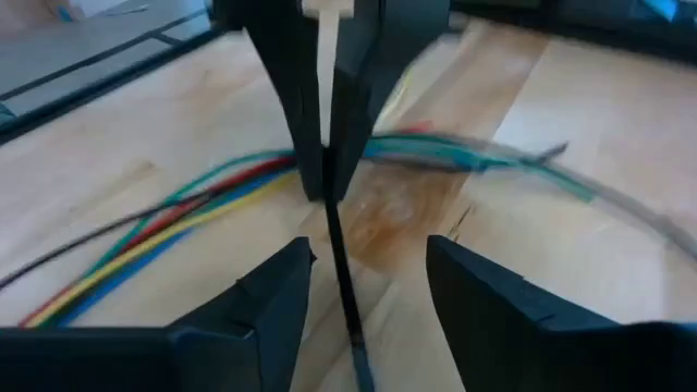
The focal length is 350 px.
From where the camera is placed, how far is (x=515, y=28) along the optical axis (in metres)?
0.259

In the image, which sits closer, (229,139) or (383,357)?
(383,357)

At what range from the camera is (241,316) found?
61mm

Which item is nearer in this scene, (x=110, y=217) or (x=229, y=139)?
(x=110, y=217)

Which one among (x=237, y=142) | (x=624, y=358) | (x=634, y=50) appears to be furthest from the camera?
(x=634, y=50)

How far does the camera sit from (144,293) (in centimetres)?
11.8

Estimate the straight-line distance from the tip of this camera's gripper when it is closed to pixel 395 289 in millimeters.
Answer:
16

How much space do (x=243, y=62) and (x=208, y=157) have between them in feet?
0.299

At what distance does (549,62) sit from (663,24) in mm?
73

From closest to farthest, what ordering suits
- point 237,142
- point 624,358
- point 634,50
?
1. point 624,358
2. point 237,142
3. point 634,50

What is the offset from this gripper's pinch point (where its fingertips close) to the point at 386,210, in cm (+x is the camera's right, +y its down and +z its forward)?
(0.5, -1.3, 3.3)

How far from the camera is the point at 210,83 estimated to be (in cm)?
20.9

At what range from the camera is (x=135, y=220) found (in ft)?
0.459

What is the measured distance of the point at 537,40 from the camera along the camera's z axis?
247mm

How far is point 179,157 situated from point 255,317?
129 millimetres

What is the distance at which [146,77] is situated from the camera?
0.214 meters

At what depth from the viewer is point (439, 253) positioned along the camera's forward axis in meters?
0.095

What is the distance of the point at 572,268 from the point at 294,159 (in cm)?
11.9

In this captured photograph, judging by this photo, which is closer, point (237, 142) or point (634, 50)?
point (237, 142)

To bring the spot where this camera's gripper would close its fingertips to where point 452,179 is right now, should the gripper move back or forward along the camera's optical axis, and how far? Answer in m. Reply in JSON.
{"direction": "forward", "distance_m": 0.045}

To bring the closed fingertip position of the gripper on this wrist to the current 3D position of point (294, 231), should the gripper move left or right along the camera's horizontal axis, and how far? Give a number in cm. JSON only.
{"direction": "left", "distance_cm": 3.1}

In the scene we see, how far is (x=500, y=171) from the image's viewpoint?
15.7 centimetres

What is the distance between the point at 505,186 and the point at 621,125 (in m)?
0.085

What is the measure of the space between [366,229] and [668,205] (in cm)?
12.5

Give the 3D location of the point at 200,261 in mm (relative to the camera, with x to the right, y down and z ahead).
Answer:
(-53, 23, 127)

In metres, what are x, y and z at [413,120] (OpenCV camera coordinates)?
(0.034, -0.040, 0.183)

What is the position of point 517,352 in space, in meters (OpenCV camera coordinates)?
(0.030, 0.028, 0.063)
